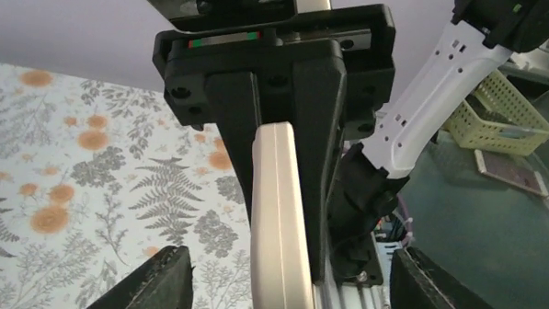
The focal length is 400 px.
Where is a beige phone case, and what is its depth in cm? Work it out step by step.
Location: (281, 286)
Edge pixels: (251, 239), (304, 233)
Span in the image = sqrt((304 - 251)**2 + (239 - 233)**2) = 53 px
Real span ~ 1.2 cm
Depth = focal length * real span / span in the image = 400 * 1.2 / 53 = 9.1 cm
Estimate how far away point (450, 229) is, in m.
0.671
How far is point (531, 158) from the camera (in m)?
0.921
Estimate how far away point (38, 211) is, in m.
0.490
